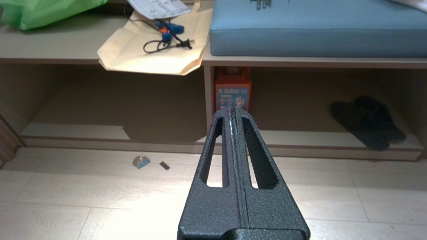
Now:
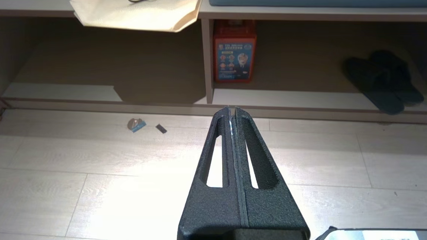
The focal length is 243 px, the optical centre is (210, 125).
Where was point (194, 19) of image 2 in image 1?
[198, 65]
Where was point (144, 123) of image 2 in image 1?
[148, 161]
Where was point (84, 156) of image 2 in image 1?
[90, 190]
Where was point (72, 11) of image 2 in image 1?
[97, 59]
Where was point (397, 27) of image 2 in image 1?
[376, 77]
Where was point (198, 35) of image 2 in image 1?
[200, 83]
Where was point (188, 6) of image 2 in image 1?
[194, 55]
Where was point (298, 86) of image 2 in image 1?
[291, 126]
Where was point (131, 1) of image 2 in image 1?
[146, 52]
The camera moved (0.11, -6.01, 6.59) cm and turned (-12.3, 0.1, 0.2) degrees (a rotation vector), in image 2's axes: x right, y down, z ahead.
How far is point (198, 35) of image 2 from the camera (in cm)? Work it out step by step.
In image 1: (200, 83)
Lens distortion: small
Corrected for the turn = (200, 83) rotated by (12.3, -0.1, -0.2) degrees = (199, 26)
Parallax in y = 26 - 35 = -9 px, too small to triangulate
Estimated depth ≈ 104.1 cm
